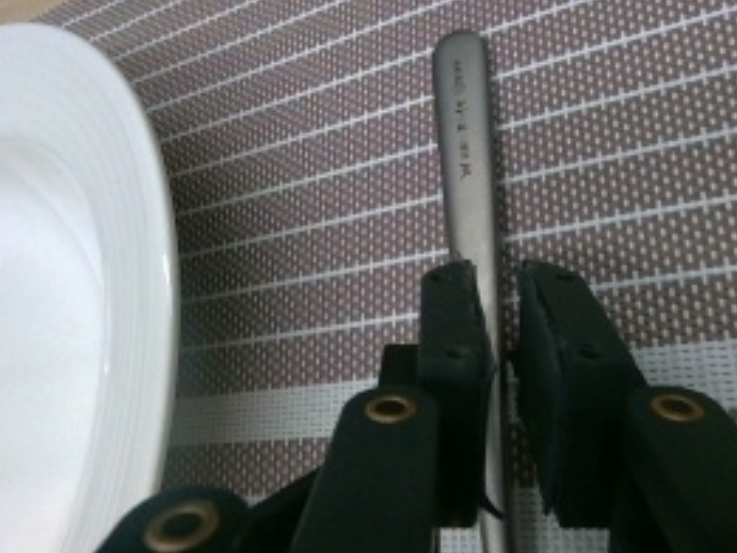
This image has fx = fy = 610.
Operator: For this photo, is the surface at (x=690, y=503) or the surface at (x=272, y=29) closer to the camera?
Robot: the surface at (x=690, y=503)
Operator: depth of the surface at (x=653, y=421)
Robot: 0.065 m
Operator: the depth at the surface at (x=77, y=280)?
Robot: 0.173 m
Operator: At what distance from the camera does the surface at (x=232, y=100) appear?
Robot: 0.176 m
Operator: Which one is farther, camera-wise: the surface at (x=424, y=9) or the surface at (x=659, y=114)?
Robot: the surface at (x=424, y=9)
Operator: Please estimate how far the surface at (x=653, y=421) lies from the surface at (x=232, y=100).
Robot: 0.147 m
